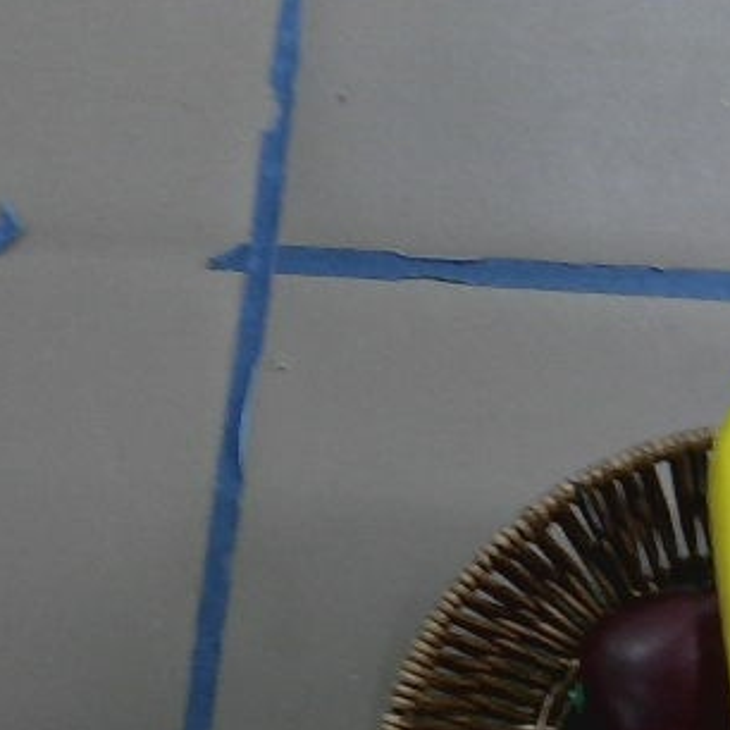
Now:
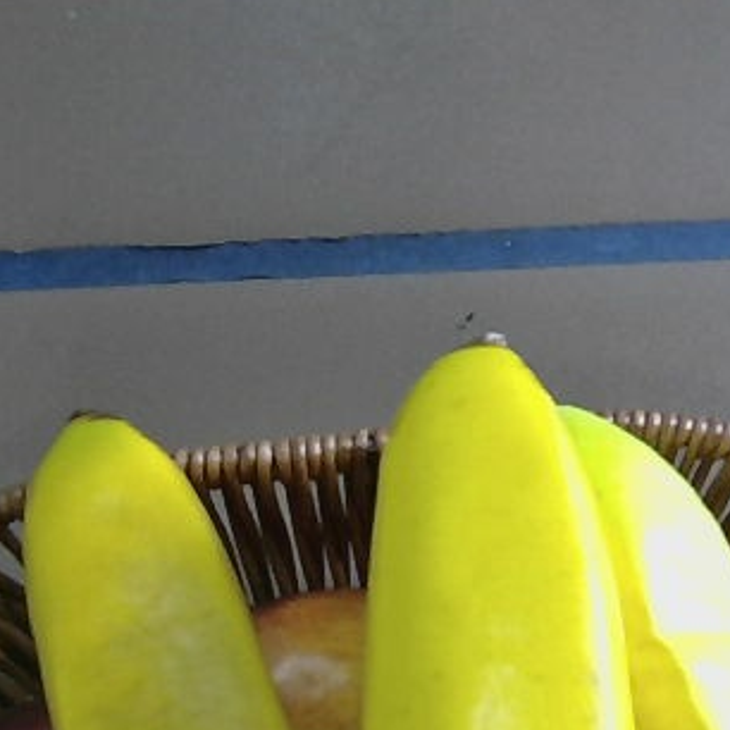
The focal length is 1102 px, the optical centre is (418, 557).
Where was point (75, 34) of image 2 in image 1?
[726, 114]
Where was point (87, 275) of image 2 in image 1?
[710, 291]
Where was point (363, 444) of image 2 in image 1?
out of view
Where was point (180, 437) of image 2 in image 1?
out of view
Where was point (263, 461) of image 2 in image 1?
out of view
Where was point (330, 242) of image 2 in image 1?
out of view
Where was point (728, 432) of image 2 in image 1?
out of view
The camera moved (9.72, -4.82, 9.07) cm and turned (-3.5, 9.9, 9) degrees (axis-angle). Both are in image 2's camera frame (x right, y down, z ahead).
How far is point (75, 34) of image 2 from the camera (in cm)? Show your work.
In image 1: (726, 114)
Lens distortion: small
With the camera's turn undone = (726, 114) rotated by (3.5, -9.9, -9) degrees = (457, 19)
Parallax in x = 457 - 75 = 382 px
Pixels from centre = 457 - 418 = 39 px
Depth = (focal length * move right - pixels from centre * move ahead) / parallax = (1102 * 9.72 - 39 * 9.07) / 382 = (10711.44 - 353.73) / 382 = 10357.71 / 382 = 27.1 cm
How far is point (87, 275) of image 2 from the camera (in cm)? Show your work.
In image 1: (710, 291)
Lens distortion: small
With the camera's turn undone = (710, 291) rotated by (3.5, -9.9, -9) degrees = (468, 199)
Parallax in x = 468 - 87 = 381 px
Pixels from centre = 468 - 418 = 50 px
Depth = (focal length * move right - pixels from centre * move ahead) / parallax = (1102 * 9.72 - 50 * 9.07) / 381 = (10711.44 - 453.5) / 381 = 10257.94 / 381 = 26.9 cm
